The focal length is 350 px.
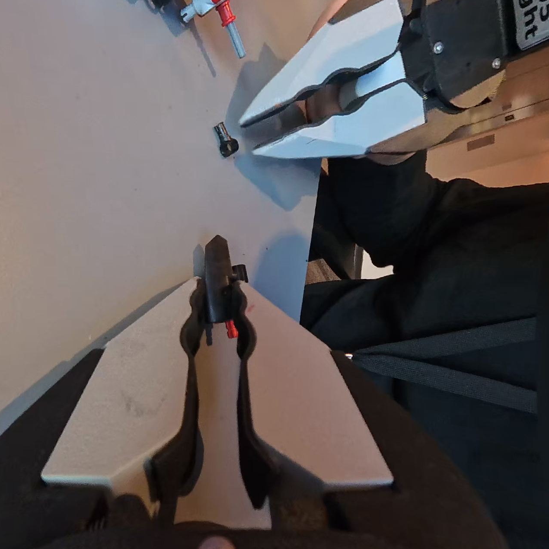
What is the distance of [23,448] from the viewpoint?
58 mm

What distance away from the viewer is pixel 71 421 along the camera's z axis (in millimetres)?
65

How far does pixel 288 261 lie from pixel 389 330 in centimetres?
10.7

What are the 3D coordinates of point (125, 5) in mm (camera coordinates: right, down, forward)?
(-60, -103, 142)

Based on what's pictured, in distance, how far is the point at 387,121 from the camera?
0.717 ft

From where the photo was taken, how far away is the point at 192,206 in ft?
0.525

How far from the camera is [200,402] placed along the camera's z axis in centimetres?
14.1

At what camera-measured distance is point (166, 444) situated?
0.207 ft

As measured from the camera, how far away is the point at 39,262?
3.55 inches

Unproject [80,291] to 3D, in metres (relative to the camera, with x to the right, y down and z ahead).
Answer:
(-0.060, 0.006, 0.100)

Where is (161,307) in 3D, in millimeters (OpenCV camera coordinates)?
(-37, 11, 107)

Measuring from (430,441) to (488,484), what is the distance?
0.665 feet

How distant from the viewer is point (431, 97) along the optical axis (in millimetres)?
231

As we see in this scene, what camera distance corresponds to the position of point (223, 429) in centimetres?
15.2

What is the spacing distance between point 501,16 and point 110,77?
0.725ft

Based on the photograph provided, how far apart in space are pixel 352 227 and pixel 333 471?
15.23 inches
